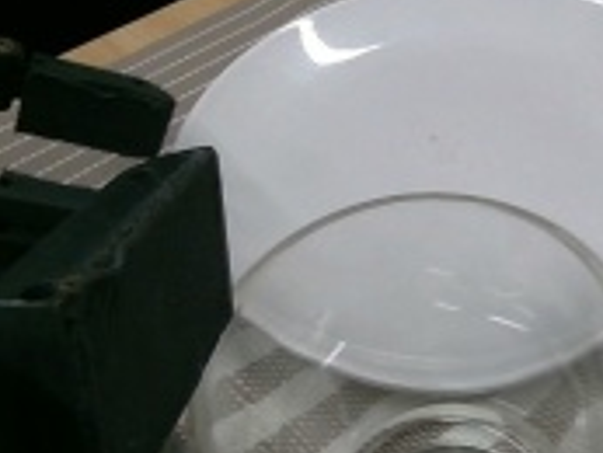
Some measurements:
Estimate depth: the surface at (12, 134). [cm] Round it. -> In camera coordinates, the surface at (12, 134) has a depth of 34 centimeters.
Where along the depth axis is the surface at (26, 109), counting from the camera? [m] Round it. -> The camera is separated from the surface at (26, 109) by 0.23 meters.
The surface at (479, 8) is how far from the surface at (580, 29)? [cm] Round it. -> The surface at (479, 8) lies at a distance from the surface at (580, 29) of about 5 centimeters.
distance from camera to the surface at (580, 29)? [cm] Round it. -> In camera coordinates, the surface at (580, 29) has a depth of 29 centimeters.
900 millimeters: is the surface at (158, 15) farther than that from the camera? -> no
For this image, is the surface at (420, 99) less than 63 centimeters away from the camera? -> yes
